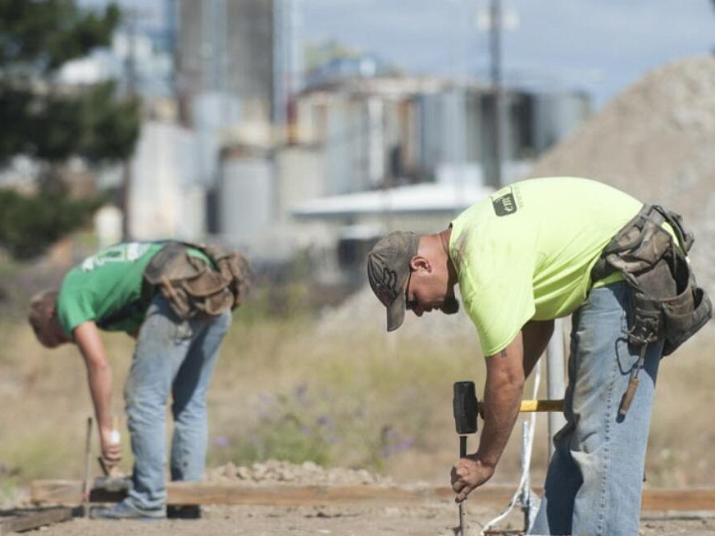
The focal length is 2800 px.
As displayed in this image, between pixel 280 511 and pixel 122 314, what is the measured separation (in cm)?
165

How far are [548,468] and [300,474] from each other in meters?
6.71

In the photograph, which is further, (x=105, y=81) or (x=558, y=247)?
(x=105, y=81)

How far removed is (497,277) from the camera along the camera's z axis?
8.67 metres

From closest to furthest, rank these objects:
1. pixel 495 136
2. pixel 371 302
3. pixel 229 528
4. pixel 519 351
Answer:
pixel 519 351 → pixel 229 528 → pixel 371 302 → pixel 495 136

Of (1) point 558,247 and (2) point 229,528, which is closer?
(1) point 558,247

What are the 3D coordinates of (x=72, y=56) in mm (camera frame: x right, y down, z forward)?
(-4286, -3176, 42066)

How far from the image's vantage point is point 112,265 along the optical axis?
562 inches

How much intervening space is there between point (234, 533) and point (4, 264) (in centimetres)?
3588

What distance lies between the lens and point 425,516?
49.4ft

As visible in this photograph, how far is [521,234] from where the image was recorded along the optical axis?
29.2ft

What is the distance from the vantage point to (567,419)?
9.67 m

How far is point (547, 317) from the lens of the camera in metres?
9.64

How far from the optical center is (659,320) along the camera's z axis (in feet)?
30.5

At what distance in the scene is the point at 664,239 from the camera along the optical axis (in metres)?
9.33

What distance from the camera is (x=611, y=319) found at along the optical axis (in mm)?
9387

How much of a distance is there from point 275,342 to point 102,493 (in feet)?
51.1

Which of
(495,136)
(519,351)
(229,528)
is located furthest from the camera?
(495,136)

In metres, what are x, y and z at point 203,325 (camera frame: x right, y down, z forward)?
(-0.80, 0.30, 14.59)

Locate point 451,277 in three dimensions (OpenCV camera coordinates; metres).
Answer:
(0.31, 0.03, 9.25)

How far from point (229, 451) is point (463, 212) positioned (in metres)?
11.0

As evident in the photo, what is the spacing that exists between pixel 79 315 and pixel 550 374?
2.60m

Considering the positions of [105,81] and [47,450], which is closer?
[47,450]
